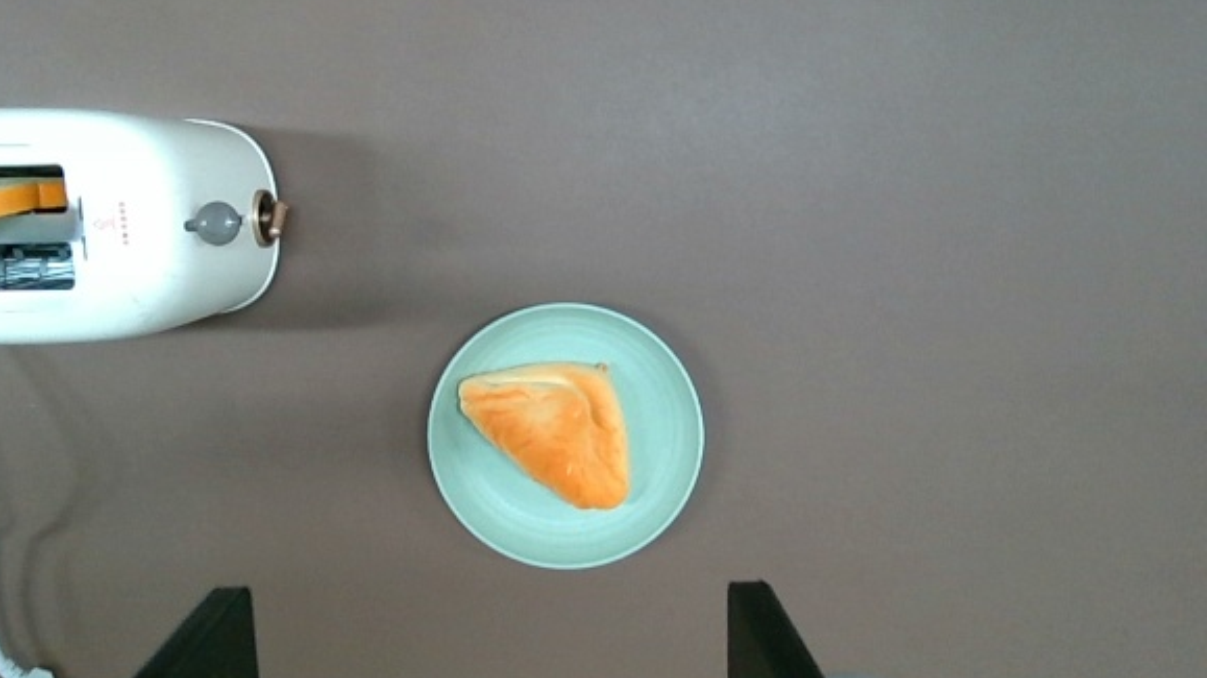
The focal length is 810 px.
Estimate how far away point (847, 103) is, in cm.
56.6
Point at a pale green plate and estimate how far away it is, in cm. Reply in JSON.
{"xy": [666, 426], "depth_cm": 59.0}
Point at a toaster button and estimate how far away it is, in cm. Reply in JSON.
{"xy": [213, 226], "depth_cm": 44.5}
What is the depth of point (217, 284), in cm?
49.0
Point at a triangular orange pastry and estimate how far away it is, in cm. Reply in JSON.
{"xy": [551, 430], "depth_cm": 55.6}
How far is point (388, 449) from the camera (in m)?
0.609
